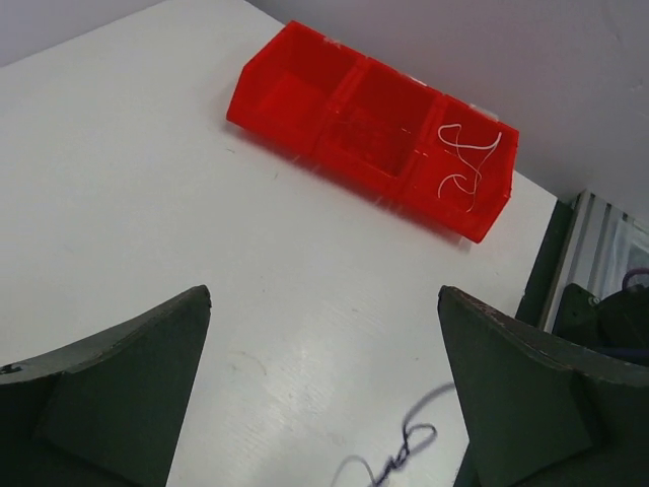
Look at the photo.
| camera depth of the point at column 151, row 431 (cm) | 10 |
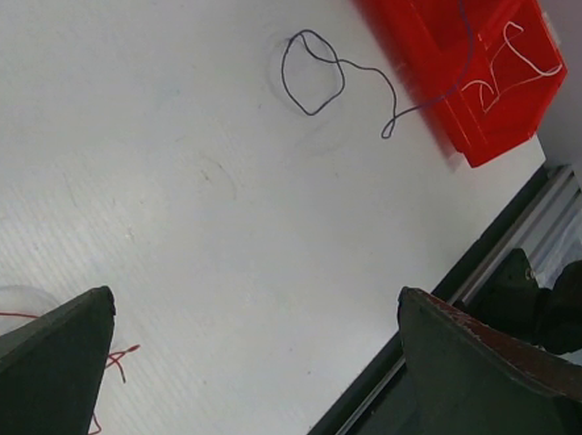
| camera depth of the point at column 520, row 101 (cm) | 64 |
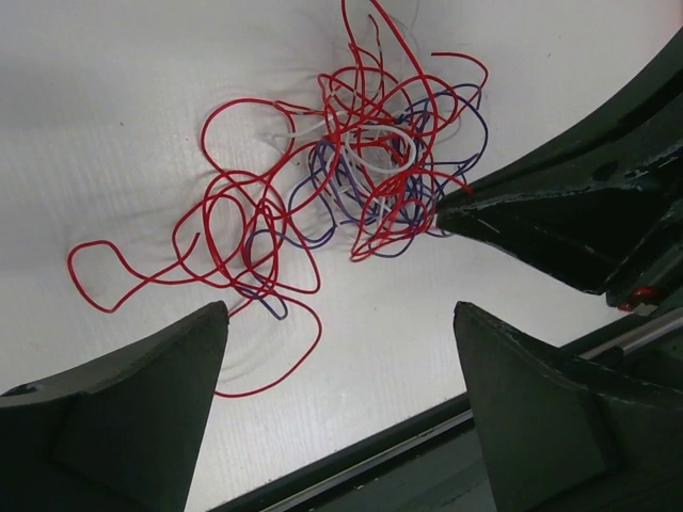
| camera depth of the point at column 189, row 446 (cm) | 11 |
